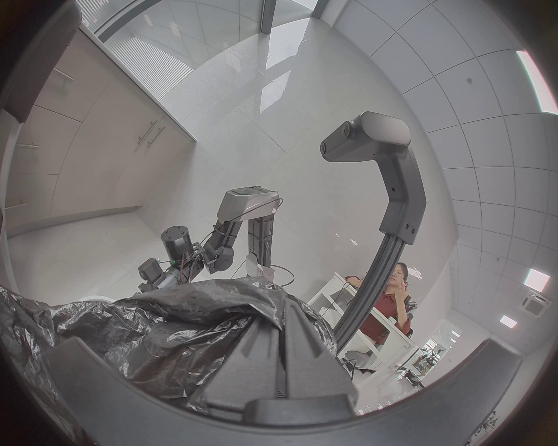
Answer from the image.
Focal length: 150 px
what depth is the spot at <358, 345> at Approximately 73.5 centimetres.
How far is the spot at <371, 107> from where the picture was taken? About 112.0 centimetres.
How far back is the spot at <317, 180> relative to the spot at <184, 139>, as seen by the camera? Just about 33.6 centimetres.
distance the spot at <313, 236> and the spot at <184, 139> Somewhere around 123.6 centimetres.
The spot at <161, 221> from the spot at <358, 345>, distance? About 167.3 centimetres, straight-line.
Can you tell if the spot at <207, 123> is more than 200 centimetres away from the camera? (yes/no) no
